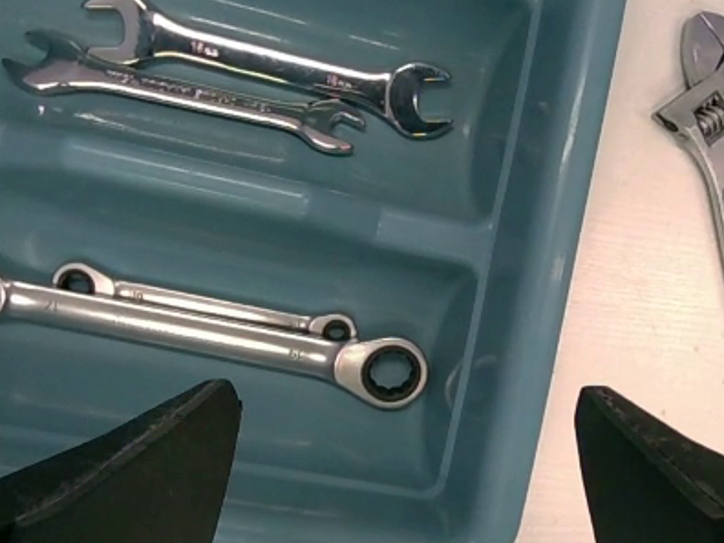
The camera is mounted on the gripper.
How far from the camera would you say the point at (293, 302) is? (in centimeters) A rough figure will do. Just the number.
34
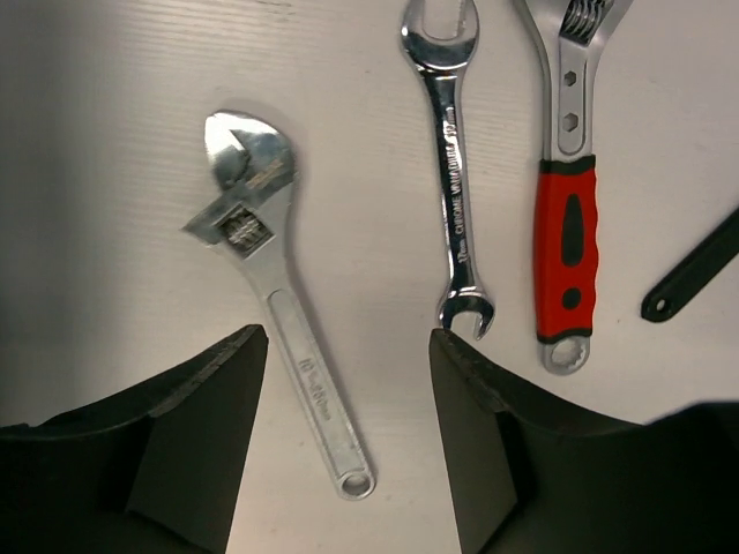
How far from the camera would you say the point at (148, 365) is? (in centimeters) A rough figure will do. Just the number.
25
